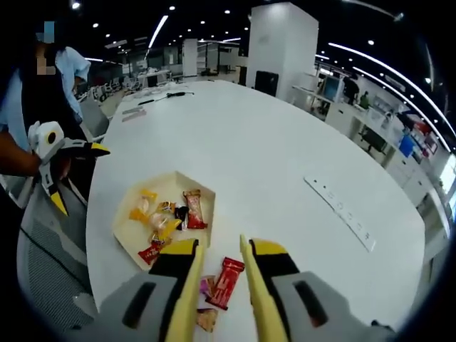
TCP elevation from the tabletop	13.2cm.
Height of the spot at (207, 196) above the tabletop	2.0cm.
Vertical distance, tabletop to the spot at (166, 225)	3.1cm.
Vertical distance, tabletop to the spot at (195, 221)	2.0cm.
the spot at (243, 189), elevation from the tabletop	0.0cm.
